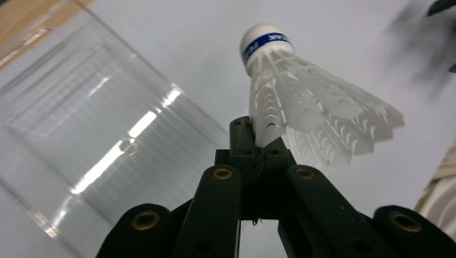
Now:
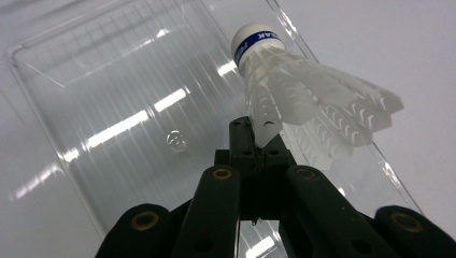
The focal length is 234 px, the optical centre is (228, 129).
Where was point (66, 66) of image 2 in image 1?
[45, 122]
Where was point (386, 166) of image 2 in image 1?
hidden
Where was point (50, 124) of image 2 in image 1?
[44, 160]
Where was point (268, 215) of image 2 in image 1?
on the gripper
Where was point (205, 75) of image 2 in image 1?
[136, 103]
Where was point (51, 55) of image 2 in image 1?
[33, 118]
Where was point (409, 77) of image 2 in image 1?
hidden
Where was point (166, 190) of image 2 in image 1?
[129, 179]
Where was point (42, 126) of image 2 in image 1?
[40, 163]
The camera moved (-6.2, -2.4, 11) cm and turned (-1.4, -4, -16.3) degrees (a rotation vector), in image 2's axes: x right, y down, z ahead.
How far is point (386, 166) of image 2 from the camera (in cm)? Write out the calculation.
Same point in image 1: hidden, so can't triangulate
Depth by eye ≈ 18.6 cm
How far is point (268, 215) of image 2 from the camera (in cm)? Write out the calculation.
Same point in image 1: it moves with the camera, so can't triangulate
Depth by eye ≈ 8.4 cm
